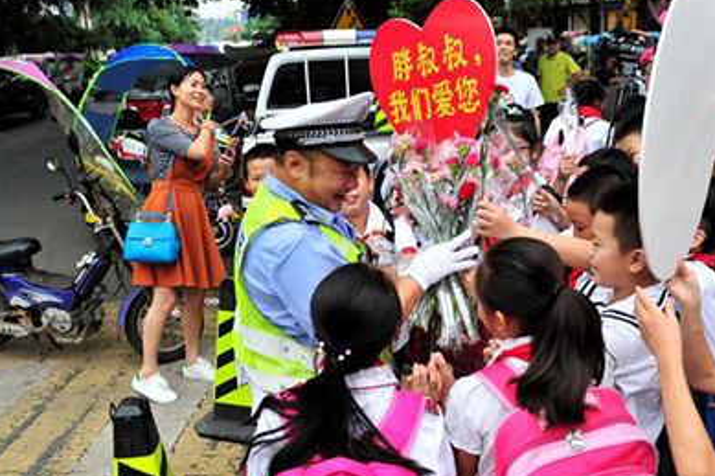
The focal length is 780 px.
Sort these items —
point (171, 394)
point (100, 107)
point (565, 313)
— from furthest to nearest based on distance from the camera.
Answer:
point (100, 107) > point (171, 394) > point (565, 313)

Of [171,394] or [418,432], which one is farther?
[171,394]

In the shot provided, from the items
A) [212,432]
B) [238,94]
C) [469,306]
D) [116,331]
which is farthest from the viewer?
[238,94]

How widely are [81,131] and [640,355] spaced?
140 inches

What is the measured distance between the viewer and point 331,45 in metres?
8.48

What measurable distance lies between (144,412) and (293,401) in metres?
0.92

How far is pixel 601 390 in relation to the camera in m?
1.73

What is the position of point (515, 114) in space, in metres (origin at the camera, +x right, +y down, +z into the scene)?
(0.80, -0.62, 3.90)

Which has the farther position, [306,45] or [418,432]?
[306,45]

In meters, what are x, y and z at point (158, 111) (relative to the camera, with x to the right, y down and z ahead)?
(-2.70, -1.73, 10.76)

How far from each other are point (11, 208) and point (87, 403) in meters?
5.94

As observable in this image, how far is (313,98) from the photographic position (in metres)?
8.21

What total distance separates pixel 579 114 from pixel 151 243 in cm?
281

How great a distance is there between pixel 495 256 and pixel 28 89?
20298mm

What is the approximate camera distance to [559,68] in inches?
360

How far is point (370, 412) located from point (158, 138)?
2687 mm

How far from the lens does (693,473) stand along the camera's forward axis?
1.53 metres

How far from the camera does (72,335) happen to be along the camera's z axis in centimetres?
487

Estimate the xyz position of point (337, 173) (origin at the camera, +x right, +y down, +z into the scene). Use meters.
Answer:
(-0.06, -0.18, 2.20)

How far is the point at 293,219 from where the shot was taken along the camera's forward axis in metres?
2.12

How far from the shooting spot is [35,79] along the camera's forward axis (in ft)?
13.8

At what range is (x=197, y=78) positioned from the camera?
4.01 m

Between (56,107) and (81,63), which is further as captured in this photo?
(81,63)
